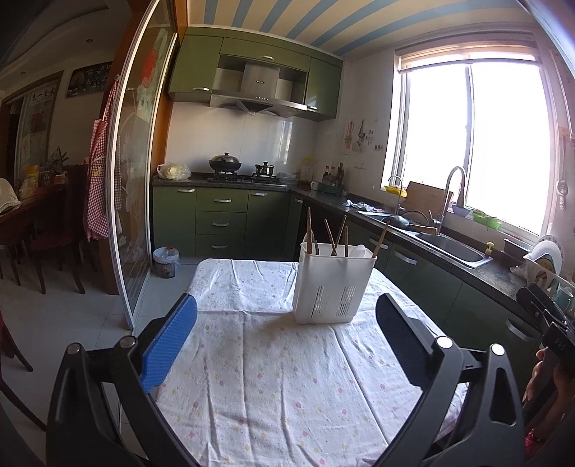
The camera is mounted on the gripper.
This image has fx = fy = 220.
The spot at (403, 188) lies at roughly 5.0 feet from the camera.
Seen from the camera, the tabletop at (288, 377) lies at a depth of 1.0 feet.
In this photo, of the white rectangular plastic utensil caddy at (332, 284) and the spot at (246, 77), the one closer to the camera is the white rectangular plastic utensil caddy at (332, 284).
